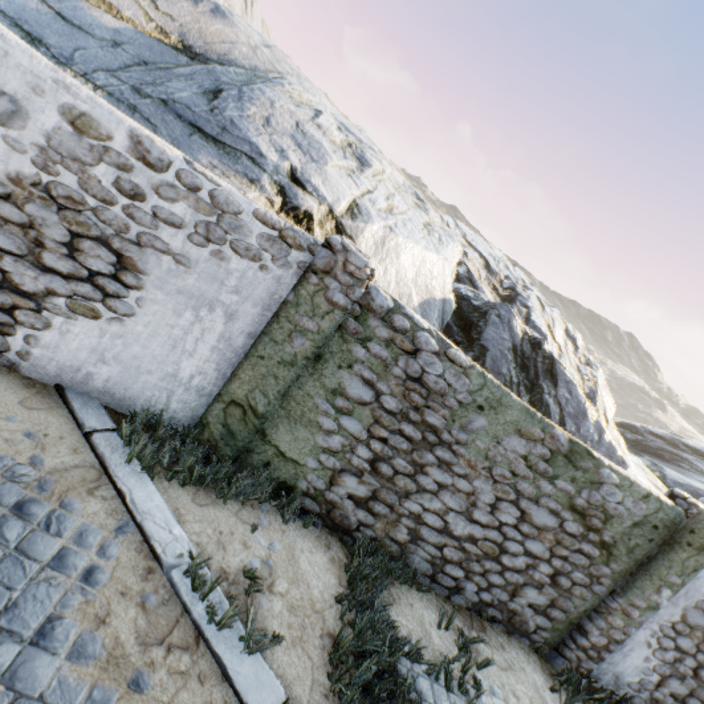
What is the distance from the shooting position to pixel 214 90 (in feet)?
20.7

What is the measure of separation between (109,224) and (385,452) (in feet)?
13.5

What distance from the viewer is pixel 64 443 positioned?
435 cm

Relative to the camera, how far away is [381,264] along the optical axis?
6.96m

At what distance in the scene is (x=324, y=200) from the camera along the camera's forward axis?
5.99m

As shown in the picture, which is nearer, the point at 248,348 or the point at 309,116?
the point at 248,348

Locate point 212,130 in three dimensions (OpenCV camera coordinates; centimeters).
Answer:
(-193, -308, 575)

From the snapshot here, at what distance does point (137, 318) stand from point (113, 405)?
3.81ft

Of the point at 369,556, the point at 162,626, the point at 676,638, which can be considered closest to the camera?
the point at 162,626

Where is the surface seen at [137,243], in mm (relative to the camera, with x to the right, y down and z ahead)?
(-2237, -1144, 4406)

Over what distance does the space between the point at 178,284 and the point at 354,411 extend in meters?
2.57

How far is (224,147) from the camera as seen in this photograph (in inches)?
221

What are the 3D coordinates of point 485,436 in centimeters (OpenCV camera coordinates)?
(175, 109, 558)

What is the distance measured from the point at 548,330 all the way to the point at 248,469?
41.2 feet

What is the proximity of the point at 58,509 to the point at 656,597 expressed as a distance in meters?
7.67

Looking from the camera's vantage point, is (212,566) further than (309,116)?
No

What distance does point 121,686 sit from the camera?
3.08m

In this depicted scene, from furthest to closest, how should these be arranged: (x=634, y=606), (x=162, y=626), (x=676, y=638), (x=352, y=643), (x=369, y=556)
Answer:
1. (x=676, y=638)
2. (x=634, y=606)
3. (x=369, y=556)
4. (x=352, y=643)
5. (x=162, y=626)

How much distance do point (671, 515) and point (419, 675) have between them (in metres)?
4.11

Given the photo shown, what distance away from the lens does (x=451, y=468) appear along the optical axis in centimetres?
570

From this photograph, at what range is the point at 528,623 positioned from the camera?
6.55m

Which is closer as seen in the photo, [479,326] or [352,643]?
[352,643]

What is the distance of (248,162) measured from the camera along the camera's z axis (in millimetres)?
5585
